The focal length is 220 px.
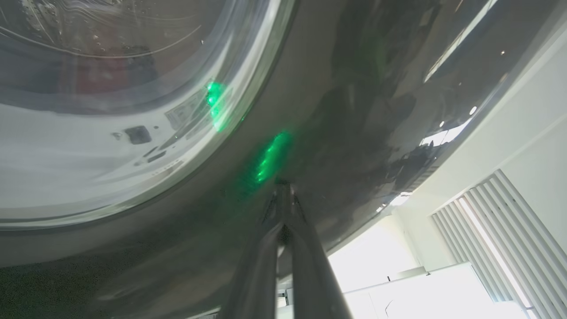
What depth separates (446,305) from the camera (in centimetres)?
121.0

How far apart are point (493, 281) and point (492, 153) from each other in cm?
107.8

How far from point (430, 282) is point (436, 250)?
1227 millimetres

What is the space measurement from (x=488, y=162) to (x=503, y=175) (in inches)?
5.67

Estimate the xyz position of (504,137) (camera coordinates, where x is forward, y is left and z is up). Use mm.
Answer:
(1533, -1636, 126)

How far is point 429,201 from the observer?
7.485ft

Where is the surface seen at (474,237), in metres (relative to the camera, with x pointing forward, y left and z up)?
(1.867, -1.704, -0.743)

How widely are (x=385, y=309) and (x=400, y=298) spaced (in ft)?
0.363

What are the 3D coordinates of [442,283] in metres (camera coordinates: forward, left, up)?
(1.270, -0.963, -0.787)

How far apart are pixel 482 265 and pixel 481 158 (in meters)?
0.941

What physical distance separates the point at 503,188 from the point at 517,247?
0.462 metres

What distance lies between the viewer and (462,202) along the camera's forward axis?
1957 mm

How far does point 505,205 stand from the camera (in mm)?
1621

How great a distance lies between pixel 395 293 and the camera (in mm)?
1252

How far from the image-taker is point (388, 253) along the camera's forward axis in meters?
2.454

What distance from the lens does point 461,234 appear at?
1.974 metres

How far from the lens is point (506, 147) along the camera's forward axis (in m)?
1.542

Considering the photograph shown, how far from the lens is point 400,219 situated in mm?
2720
